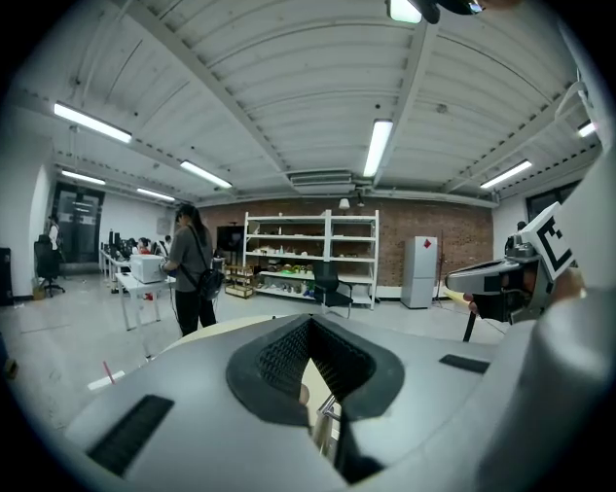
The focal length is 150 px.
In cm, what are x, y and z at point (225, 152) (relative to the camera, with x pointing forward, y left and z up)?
(213.8, 147.2, 166.7)

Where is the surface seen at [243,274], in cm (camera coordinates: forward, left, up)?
(324.6, 150.0, -67.6)

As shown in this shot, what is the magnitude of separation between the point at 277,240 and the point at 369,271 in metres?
2.320

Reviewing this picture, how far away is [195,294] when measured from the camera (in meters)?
1.034

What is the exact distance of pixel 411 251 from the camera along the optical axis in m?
2.723

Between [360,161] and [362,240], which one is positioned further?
[362,240]

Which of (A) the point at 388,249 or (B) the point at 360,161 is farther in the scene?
(A) the point at 388,249

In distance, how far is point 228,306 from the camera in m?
2.433

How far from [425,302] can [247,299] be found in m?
3.725

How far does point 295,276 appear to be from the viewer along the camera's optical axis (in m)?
3.066

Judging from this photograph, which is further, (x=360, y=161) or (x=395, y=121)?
(x=360, y=161)

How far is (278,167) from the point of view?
248.8 centimetres

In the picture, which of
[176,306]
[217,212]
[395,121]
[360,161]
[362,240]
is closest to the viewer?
[176,306]

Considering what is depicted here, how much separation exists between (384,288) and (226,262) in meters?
4.210

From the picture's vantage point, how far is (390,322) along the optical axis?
2121 mm

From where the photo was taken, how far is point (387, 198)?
10.441 ft

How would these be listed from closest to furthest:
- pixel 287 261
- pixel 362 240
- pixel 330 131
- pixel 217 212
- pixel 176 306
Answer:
pixel 176 306
pixel 330 131
pixel 362 240
pixel 287 261
pixel 217 212

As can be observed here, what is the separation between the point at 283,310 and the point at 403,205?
3530mm

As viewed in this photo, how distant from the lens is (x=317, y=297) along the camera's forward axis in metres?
2.205

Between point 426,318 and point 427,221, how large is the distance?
2248 millimetres

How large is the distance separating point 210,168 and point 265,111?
202.0 cm

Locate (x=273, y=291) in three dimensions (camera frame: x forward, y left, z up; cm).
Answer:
(315.3, 75.7, -101.1)

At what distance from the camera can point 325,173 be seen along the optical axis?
8.847 ft
